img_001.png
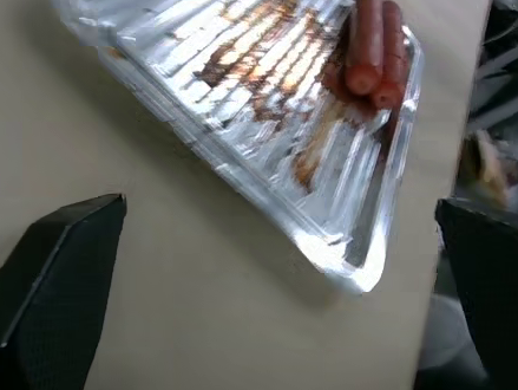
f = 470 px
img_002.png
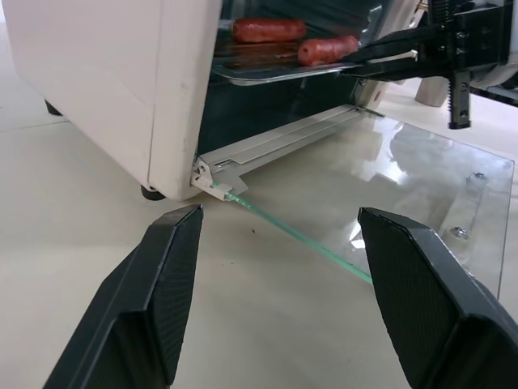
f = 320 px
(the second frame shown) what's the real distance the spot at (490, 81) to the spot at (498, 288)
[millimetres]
150
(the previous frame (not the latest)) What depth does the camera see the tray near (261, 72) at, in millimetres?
183
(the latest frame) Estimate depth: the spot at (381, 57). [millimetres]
271
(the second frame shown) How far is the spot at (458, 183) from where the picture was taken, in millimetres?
288
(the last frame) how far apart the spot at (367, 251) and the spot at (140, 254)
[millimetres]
66
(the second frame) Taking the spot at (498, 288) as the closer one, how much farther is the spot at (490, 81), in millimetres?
38
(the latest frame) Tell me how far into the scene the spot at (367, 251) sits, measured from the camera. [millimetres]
98
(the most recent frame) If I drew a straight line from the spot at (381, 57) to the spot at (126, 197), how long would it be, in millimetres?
235
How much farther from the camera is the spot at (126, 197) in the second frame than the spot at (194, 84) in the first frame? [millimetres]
58
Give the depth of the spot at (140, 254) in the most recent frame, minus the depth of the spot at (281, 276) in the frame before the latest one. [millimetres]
-68
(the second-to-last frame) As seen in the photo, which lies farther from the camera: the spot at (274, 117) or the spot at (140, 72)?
spot at (274, 117)
